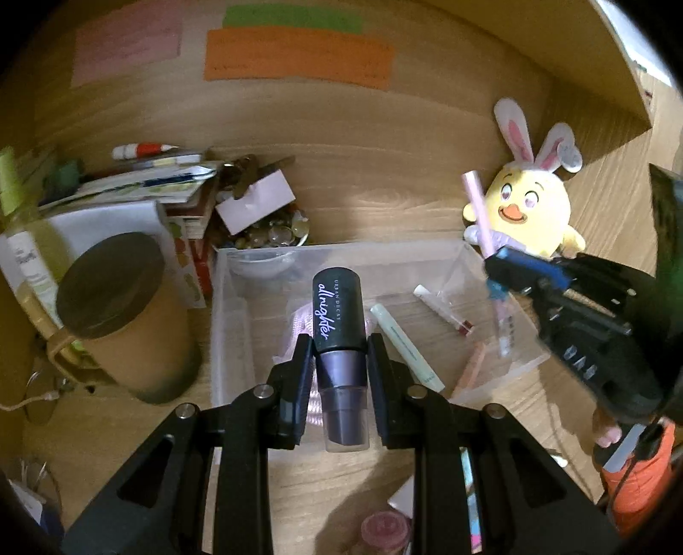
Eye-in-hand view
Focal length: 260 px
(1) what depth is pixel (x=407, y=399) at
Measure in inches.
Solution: Close to 2.9 inches.
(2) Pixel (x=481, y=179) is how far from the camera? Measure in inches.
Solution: Maybe 15.1 inches.
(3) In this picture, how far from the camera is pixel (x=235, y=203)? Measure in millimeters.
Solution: Approximately 228 millimeters.
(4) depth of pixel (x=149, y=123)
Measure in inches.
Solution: Close to 7.6 inches.
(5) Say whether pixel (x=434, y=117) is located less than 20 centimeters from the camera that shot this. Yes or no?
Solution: No.
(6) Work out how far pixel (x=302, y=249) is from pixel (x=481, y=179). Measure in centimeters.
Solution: Somewhere around 34.9 centimeters.
